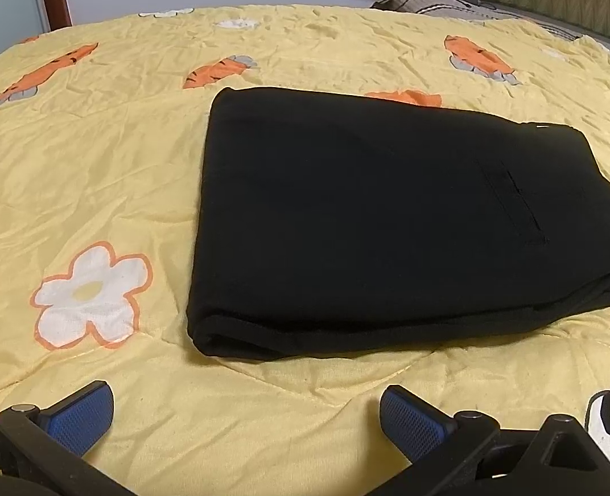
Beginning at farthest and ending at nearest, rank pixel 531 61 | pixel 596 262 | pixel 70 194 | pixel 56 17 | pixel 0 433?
pixel 56 17, pixel 531 61, pixel 70 194, pixel 596 262, pixel 0 433

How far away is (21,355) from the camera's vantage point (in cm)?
15.0

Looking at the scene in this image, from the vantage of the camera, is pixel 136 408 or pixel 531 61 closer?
pixel 136 408

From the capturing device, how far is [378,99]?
0.297m

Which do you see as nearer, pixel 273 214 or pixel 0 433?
pixel 0 433

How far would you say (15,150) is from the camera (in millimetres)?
288

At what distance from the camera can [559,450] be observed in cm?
8.0

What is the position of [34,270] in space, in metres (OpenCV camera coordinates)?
(-0.143, 0.010, 0.191)

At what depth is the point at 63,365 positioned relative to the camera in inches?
5.95

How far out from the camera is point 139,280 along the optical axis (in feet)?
0.624

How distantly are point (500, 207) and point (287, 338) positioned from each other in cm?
14.1

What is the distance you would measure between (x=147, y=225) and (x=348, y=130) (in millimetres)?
140

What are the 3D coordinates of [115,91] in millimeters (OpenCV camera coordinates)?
(-182, -159, 370)

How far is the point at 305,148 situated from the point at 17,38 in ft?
4.244

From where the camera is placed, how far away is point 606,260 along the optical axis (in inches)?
7.46

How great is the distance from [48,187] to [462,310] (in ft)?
0.858

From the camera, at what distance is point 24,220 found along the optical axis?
0.731 feet

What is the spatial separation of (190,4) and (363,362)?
1429 millimetres

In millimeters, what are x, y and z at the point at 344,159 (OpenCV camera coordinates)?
(24, -52, 244)

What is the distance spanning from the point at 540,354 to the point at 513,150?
0.147 metres

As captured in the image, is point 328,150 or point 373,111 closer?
point 328,150

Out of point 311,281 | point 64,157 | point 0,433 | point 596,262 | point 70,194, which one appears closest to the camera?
point 0,433

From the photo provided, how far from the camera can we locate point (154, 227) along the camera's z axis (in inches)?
8.60
